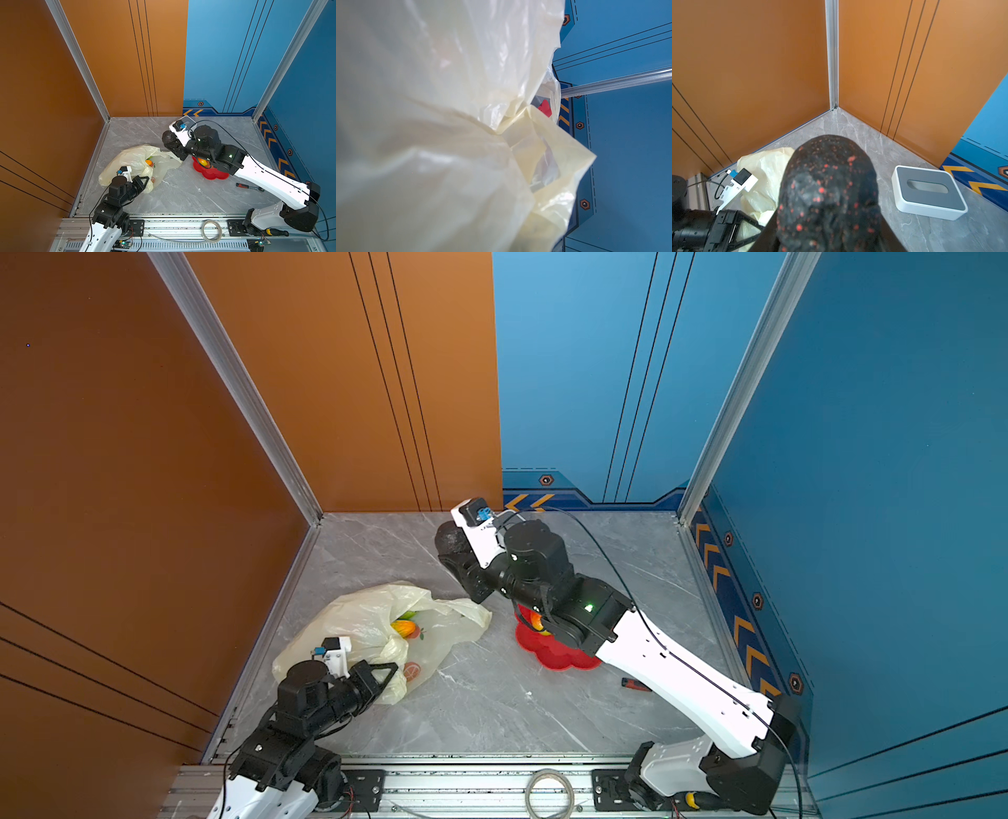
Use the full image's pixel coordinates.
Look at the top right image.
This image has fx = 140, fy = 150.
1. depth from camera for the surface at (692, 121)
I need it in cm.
46cm
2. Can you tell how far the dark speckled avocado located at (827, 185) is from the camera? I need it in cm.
6cm
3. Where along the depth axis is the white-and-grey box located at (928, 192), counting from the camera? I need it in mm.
459mm
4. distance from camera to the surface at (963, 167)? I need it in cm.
54cm
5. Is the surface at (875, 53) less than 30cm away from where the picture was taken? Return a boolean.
False
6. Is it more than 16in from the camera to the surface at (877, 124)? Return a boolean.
True
